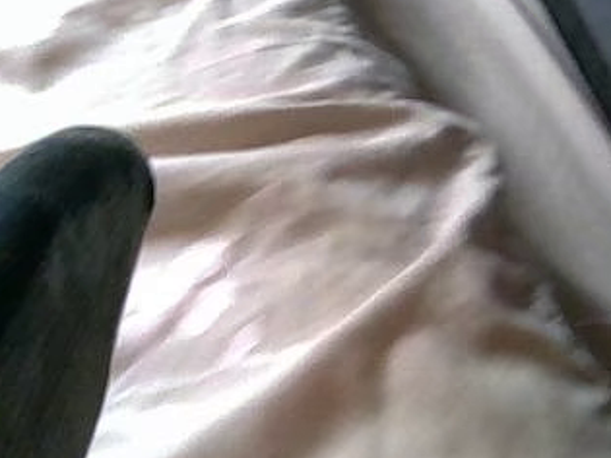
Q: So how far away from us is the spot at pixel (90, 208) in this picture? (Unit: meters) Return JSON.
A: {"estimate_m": 0.083}
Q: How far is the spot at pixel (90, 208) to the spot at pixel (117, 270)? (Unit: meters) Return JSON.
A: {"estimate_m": 0.013}
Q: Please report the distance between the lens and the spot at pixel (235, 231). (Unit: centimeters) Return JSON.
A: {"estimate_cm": 27.6}
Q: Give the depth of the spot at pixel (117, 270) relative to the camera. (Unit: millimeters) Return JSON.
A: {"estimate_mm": 94}
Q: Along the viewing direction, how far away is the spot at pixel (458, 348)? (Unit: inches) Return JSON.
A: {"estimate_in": 9.0}
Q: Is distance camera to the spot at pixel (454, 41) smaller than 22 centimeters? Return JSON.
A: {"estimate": false}
